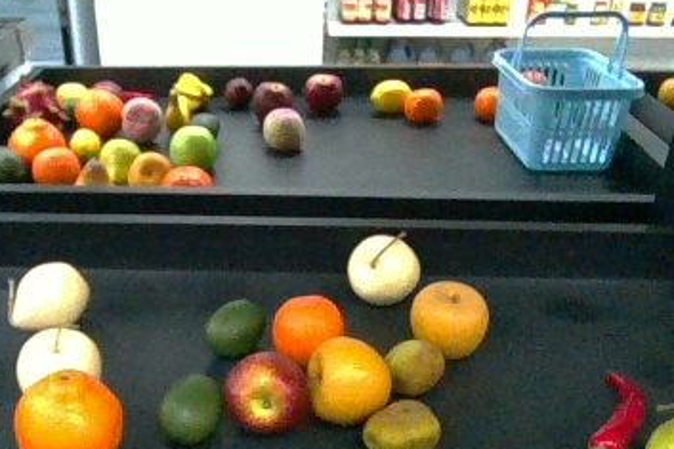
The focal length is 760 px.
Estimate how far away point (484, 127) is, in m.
1.678
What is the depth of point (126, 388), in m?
0.804
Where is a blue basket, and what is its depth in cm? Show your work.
Position in the image: (560, 127)
Edges: (500, 94), (641, 89)
Span in pixels = sqrt((641 - 500)^2 + (94 - 89)^2) = 141 px
Actual span: about 26.3 cm
Distance from the camera = focal length * actual span / span in pixels = 760 * 26.3 / 141 = 141.8 cm
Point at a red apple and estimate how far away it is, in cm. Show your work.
Position in the image: (268, 400)
Edges: (224, 392), (308, 392)
Span in pixels = 308 - 224 = 84 px
Actual span: about 8.0 cm
Distance from the camera = focal length * actual span / span in pixels = 760 * 8.0 / 84 = 72.4 cm
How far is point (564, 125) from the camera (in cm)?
141.1
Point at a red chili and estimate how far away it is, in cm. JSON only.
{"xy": [611, 442], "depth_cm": 70.3}
